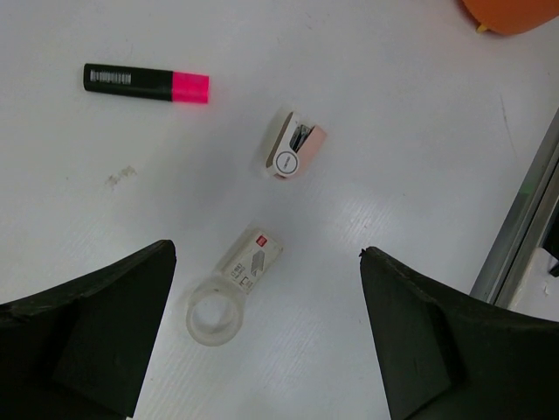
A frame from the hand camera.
How far into the scene is the pink-capped highlighter at 163,85, counting from the camera, in centimeters?
Answer: 30.0
Give an estimate of the overall length of the pink-capped highlighter at 163,85. [centimeters]
Answer: 10.4
Judging by the image, how wide do you think the pink-capped highlighter at 163,85 is, in centimeters?
Answer: 2.4
